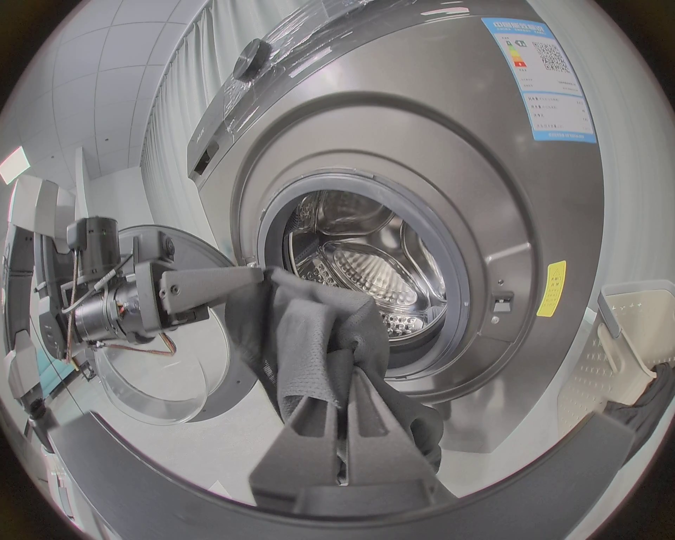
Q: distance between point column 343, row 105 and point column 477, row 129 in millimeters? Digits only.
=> 116
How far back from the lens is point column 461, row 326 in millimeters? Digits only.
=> 167
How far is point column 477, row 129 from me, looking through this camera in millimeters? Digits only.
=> 91
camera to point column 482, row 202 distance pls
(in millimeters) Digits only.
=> 118
